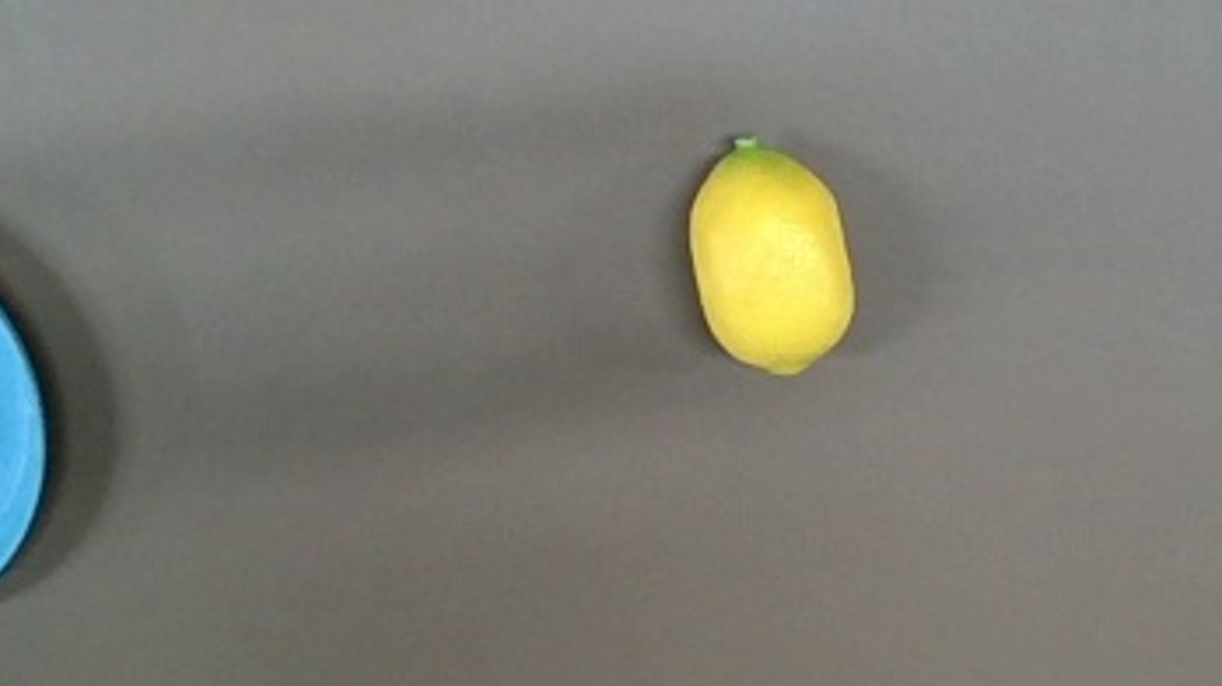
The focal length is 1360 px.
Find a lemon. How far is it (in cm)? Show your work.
Position in the image: (768, 250)
Edge pixels: (745, 137), (793, 373)
Apparent size = sqrt((793 - 745)**2 + (373 - 137)**2) = 241 px
Physical size ~ 9.4 cm
Depth = focal length * physical size / apparent size = 1360 * 9.4 / 241 = 53.0 cm
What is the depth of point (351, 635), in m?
0.605
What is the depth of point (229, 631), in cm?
60.4
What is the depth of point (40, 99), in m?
0.544
